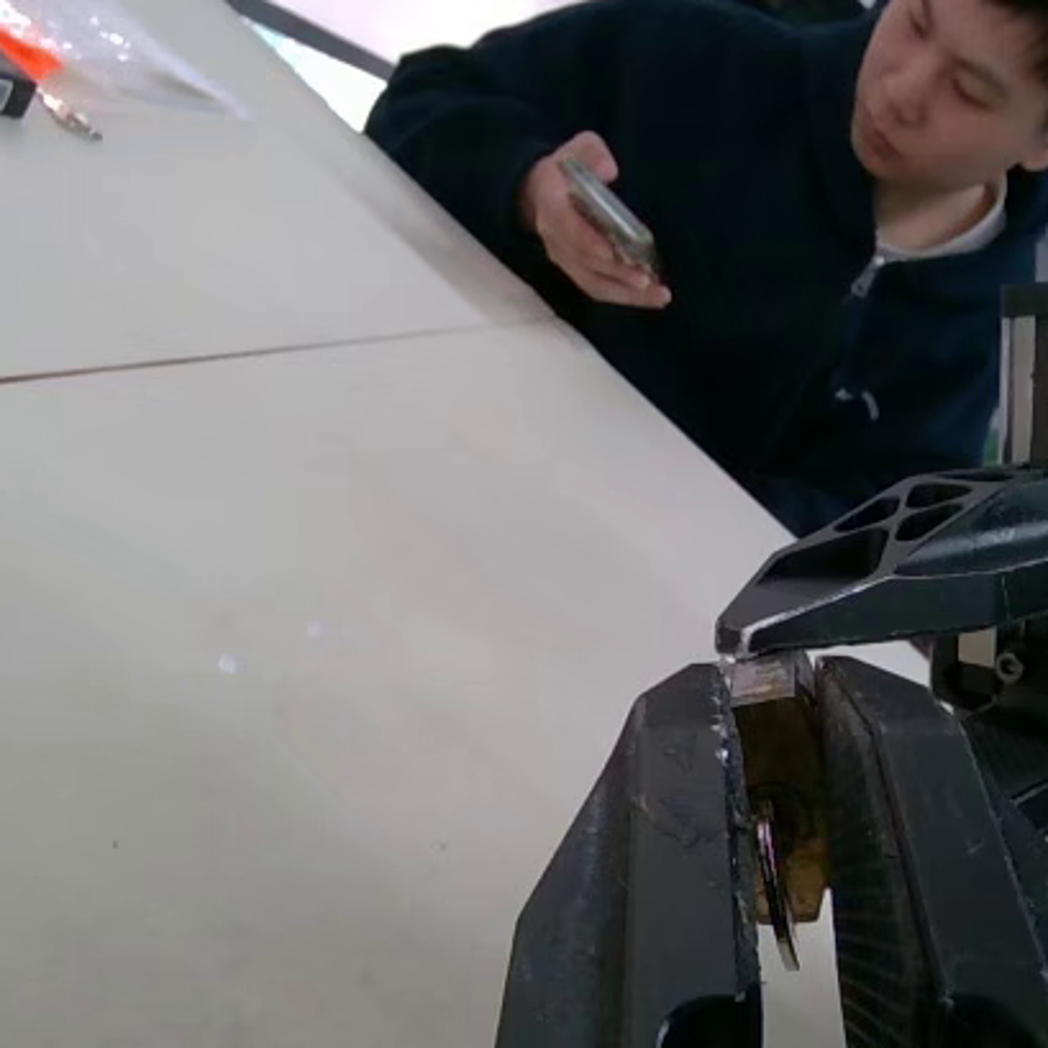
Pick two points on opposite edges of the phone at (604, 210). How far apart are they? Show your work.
True span ≈ 8.8 cm
Opposite edges: (562, 166), (655, 264)
Span in the image = √((655 − 562)² + (264 − 166)²) = 135 px
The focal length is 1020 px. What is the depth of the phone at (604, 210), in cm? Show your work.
Depth = focal length × true span ÷ span in the image = 1020 × 8.8 ÷ 135 = 66.5 cm
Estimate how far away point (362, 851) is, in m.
0.235
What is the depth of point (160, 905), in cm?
19.0
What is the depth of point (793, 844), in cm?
9.6
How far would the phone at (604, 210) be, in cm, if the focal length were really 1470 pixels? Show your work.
Depth = focal length × true span ÷ span in the image = 1470 × 8.8 ÷ 135 = 95.8 cm
